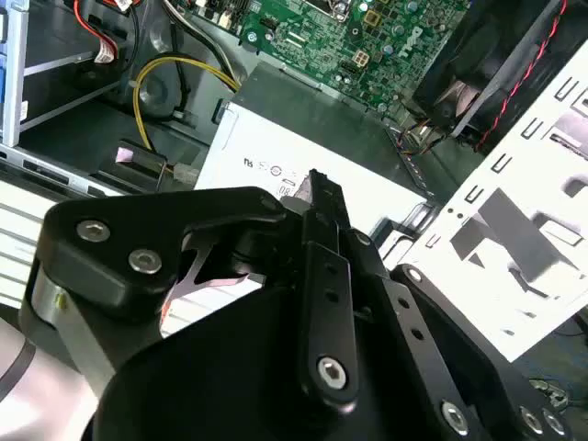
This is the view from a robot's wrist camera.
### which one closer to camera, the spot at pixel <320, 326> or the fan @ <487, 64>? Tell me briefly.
the spot at pixel <320, 326>

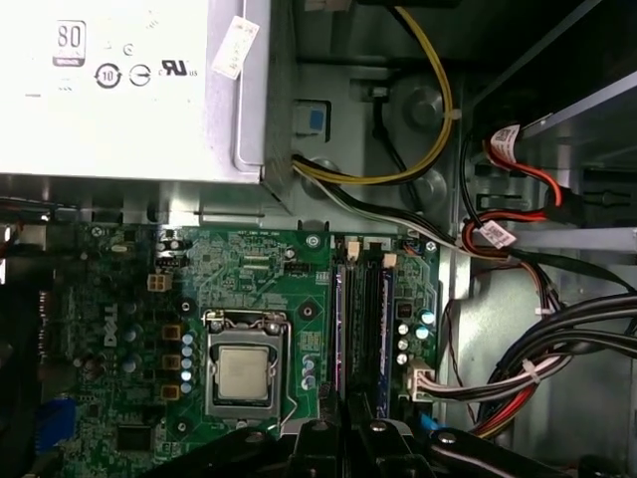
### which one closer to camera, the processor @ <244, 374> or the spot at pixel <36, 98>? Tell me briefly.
the spot at pixel <36, 98>

